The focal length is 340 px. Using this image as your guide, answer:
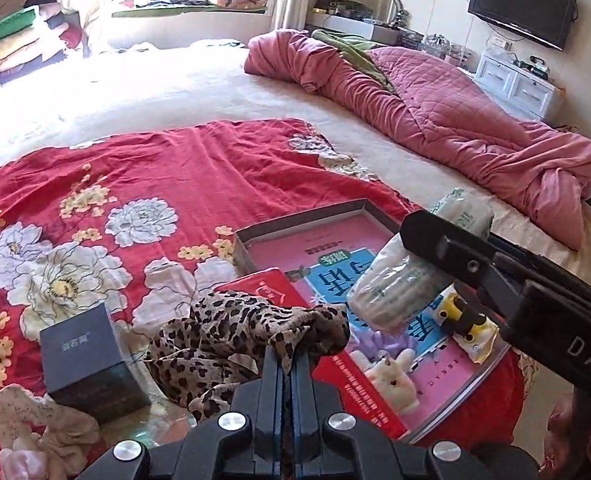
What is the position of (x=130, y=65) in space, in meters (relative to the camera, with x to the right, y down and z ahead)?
(-0.686, -0.757, 1.165)

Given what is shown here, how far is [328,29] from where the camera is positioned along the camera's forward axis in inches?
106.15

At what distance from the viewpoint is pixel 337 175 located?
1.874 feet

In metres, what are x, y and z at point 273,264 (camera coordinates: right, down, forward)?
(-0.026, 0.030, 0.403)

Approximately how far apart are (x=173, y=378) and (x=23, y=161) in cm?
61.4

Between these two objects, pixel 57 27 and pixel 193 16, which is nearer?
pixel 57 27

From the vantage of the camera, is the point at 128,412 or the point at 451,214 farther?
the point at 128,412

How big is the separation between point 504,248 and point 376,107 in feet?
2.68

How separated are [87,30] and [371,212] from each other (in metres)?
2.48

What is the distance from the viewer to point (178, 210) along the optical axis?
18.33 inches

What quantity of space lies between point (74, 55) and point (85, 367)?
195.2 cm

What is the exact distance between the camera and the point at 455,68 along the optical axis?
1.02 m

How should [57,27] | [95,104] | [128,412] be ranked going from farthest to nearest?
[57,27] > [95,104] > [128,412]

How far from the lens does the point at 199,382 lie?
124 millimetres

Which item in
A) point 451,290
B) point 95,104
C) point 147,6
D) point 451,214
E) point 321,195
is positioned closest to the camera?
point 451,214

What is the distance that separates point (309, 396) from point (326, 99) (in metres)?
1.07

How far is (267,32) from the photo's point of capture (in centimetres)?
276.3

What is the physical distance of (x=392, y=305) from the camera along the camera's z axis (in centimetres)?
13.0

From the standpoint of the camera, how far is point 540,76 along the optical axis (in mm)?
1492

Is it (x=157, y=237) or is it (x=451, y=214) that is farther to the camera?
(x=157, y=237)

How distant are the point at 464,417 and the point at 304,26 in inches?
130.01

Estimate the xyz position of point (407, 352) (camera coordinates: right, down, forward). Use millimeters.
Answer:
(107, 106, 295)

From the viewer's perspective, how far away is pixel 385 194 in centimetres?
55.5
